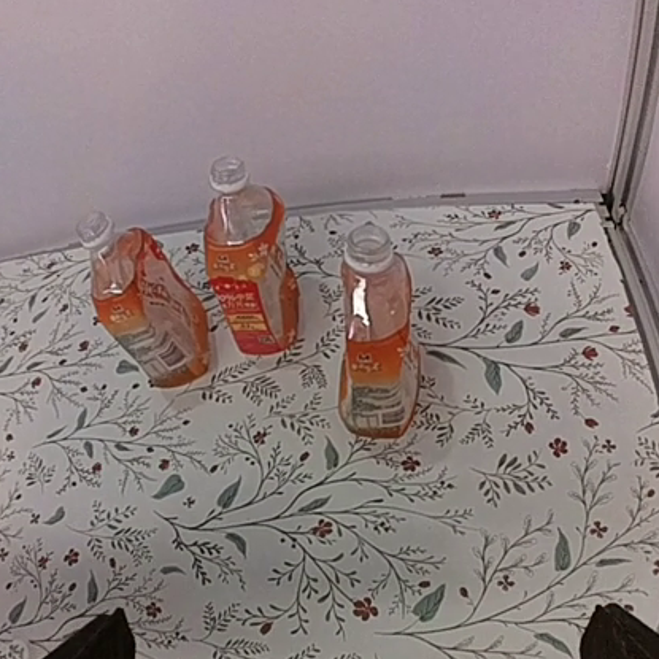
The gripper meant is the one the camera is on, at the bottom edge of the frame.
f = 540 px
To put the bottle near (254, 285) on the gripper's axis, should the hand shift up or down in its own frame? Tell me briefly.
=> Go down.
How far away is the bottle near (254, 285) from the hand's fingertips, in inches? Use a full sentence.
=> The straight-line distance between the gripper tips and the bottle near (254, 285) is 14.6 inches.
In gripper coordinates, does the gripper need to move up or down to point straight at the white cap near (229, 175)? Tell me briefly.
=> You'd move up.
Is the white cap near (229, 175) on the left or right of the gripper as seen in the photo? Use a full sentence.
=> The side of the gripper that the white cap near (229, 175) is on is the left.
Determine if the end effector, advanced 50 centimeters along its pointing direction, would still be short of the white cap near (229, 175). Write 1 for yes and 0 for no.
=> 0
